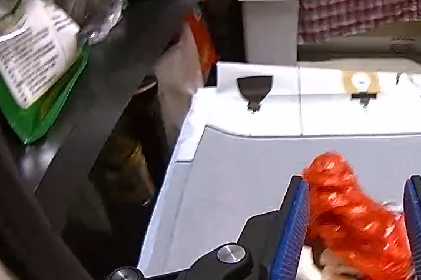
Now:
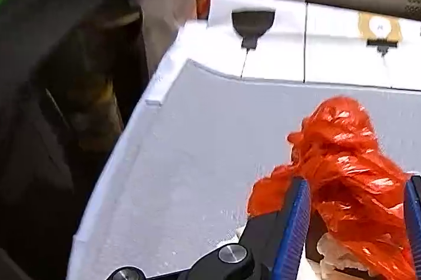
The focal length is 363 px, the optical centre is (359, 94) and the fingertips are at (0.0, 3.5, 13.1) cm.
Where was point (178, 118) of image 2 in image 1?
[204, 173]
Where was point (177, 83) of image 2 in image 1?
[200, 144]
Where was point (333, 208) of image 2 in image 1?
[327, 230]
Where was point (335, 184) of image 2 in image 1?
[327, 214]
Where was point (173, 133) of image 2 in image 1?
[202, 186]
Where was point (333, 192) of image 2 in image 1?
[327, 219]
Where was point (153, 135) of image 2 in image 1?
[188, 189]
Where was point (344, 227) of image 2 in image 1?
[336, 241]
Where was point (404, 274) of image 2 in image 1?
[378, 270]
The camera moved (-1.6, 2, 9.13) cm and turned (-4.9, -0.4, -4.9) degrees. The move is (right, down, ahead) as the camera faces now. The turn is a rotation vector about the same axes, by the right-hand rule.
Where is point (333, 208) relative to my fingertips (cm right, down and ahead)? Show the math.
In image 1: (327, 230)
Lens distortion: too large to triangulate
Depth by eye: about 18.4 cm
Right of the camera: about -1.4 cm
Down from the camera: about 6.0 cm
Offset = (right, down, depth) - fingertips = (-1.4, 6.0, 18.4) - (0.0, 3.5, 13.1) = (-1.4, 2.5, 5.3) cm
Between the fingers? no
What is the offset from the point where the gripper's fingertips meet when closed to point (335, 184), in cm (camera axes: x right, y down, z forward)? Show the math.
In image 1: (327, 214)
Lens distortion: too large to triangulate
Depth by eye: about 18.4 cm
Right of the camera: about -1.3 cm
Down from the camera: about 4.7 cm
Offset = (right, down, depth) - fingertips = (-1.3, 4.7, 18.4) - (0.0, 3.5, 13.1) = (-1.3, 1.2, 5.3) cm
Between the fingers? no
